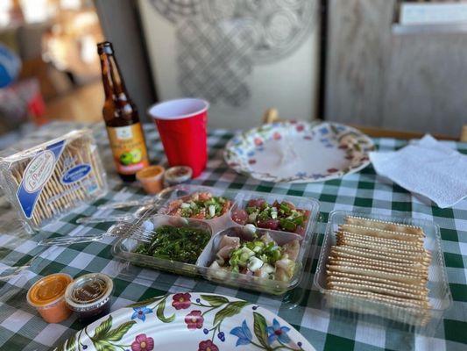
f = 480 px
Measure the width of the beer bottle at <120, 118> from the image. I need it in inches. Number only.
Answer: 2.0
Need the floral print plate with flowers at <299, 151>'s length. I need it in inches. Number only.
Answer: 9.7
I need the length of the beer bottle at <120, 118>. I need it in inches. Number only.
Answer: 8.1
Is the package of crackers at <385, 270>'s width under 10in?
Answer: Yes
